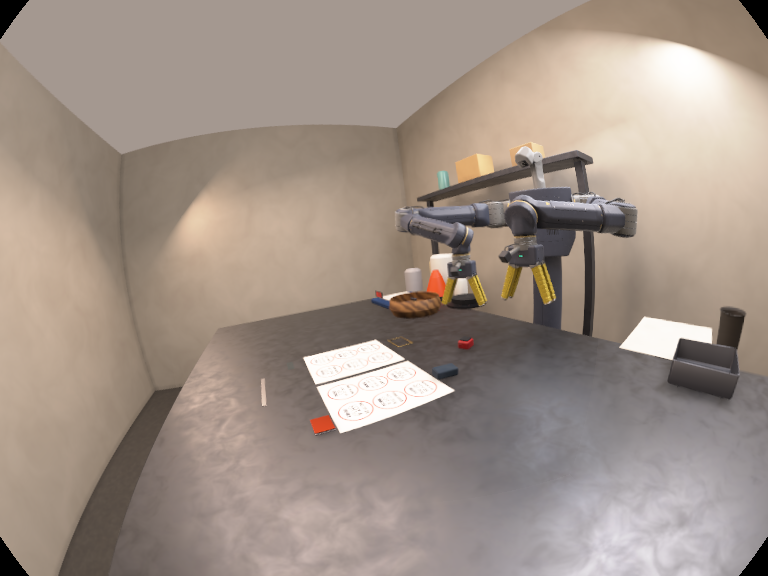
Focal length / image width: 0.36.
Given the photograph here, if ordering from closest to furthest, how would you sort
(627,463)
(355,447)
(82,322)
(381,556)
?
(381,556)
(627,463)
(355,447)
(82,322)

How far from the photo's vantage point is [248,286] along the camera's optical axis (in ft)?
8.630

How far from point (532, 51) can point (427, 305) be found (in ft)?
6.476

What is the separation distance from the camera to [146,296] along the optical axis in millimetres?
2142

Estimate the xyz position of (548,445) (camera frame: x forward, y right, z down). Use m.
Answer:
(0.406, 0.319, 0.305)

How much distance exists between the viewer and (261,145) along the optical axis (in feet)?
8.239

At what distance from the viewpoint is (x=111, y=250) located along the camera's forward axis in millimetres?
1744

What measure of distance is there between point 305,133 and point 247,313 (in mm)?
2088

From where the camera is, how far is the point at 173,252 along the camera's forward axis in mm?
2247

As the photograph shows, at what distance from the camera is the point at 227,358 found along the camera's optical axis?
1090 millimetres

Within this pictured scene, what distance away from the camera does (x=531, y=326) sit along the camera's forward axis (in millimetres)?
1059

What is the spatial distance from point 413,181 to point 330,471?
310.1 cm

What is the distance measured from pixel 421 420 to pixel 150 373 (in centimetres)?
319.1

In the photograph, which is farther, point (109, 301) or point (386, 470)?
point (109, 301)

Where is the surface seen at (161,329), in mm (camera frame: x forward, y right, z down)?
(2239, -2364, 441)

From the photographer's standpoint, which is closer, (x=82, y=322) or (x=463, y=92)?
(x=82, y=322)

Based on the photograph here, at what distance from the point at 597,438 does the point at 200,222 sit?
318.9 cm

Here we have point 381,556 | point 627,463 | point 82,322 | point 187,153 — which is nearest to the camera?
point 381,556

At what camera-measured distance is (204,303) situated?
8.006 feet

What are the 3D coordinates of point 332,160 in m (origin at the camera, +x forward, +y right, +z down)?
(2.863, -0.584, -1.446)

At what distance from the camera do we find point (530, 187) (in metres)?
1.689

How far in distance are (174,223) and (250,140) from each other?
1199 mm
